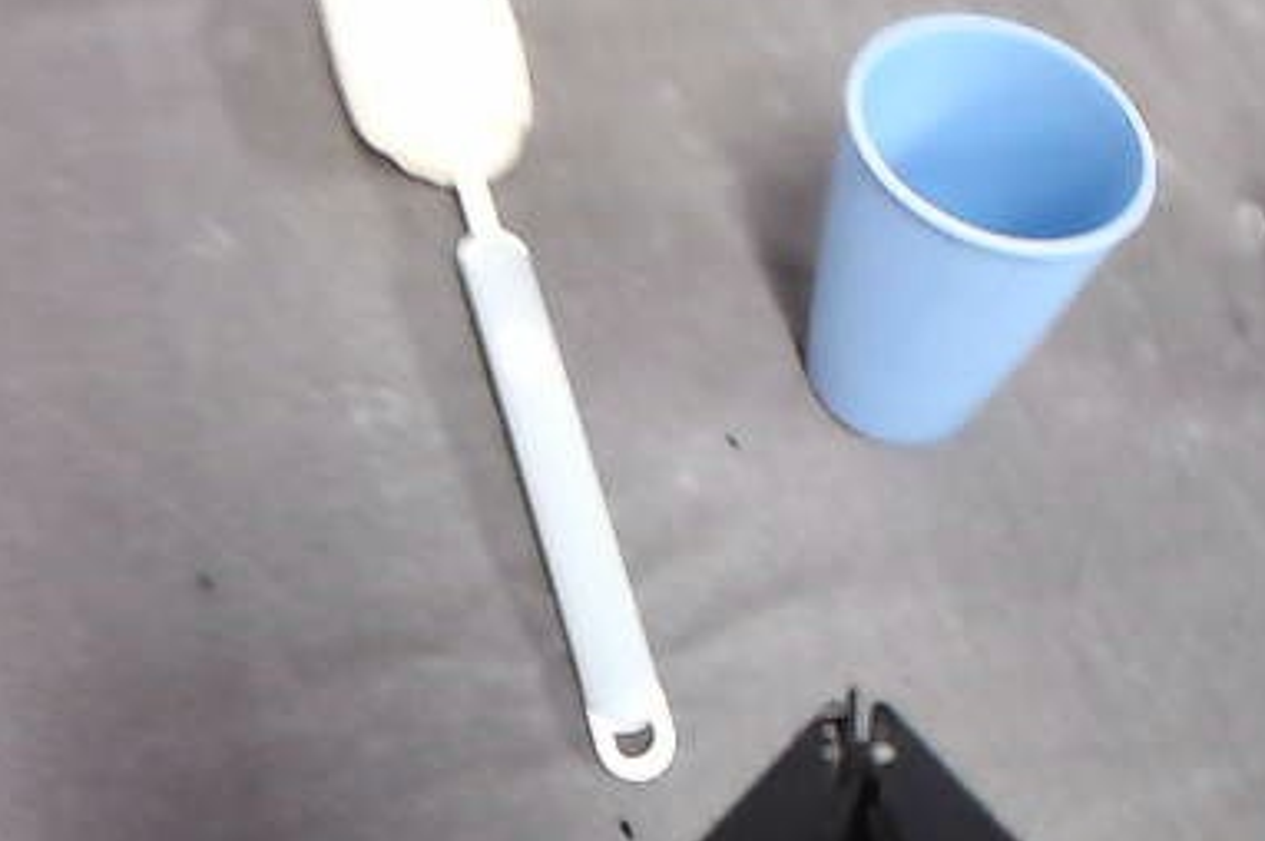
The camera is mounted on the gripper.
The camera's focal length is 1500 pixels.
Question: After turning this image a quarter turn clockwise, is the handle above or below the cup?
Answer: above

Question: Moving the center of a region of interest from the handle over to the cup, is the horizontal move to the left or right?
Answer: right

